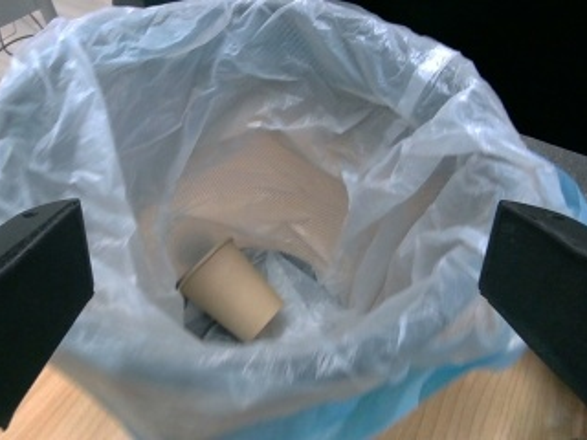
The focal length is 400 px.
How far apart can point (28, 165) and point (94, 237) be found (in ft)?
0.161

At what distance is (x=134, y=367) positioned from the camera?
0.362 ft

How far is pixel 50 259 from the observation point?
0.238 feet

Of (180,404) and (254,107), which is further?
(254,107)

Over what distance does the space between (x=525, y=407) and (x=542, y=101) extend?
1.020m

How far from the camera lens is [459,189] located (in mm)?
184

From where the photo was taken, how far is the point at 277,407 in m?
0.113

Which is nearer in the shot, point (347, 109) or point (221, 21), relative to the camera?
point (221, 21)

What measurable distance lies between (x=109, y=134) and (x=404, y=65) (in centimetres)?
16.9

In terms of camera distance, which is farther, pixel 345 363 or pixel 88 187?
pixel 88 187

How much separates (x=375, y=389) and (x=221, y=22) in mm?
225

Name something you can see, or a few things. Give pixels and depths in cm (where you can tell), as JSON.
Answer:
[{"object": "bin liner", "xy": [386, 138], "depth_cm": 25.4}, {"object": "paper cup", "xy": [230, 290]}]

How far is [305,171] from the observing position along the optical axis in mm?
308

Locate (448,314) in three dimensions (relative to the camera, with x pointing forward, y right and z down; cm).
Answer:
(12.6, 4.7, 2.9)

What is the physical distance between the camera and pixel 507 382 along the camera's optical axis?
0.389 metres

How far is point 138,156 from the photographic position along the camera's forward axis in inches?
10.56

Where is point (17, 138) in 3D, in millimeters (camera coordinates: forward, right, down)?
(176, -130, -38)

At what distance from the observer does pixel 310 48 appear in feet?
0.830
